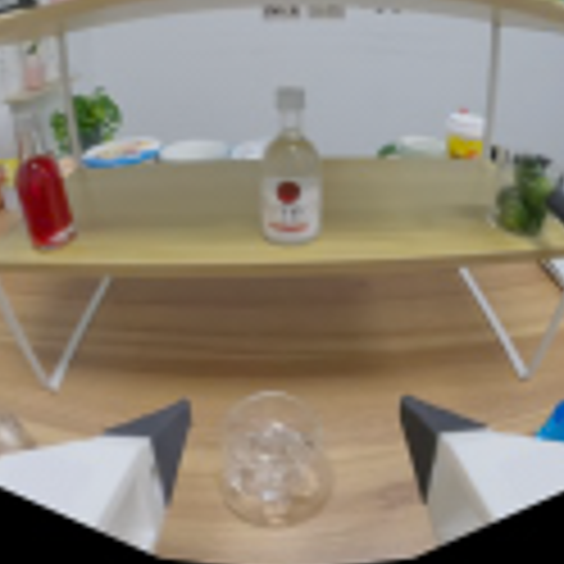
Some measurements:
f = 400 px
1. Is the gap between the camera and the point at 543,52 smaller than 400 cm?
yes
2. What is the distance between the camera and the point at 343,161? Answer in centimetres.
roughly 39.7 cm
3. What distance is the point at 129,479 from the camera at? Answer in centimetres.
roughly 8.1 cm
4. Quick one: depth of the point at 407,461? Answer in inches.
roughly 11.5 in
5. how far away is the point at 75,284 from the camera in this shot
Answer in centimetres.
roughly 49.8 cm
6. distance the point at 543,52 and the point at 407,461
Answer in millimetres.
roughly 2459 mm
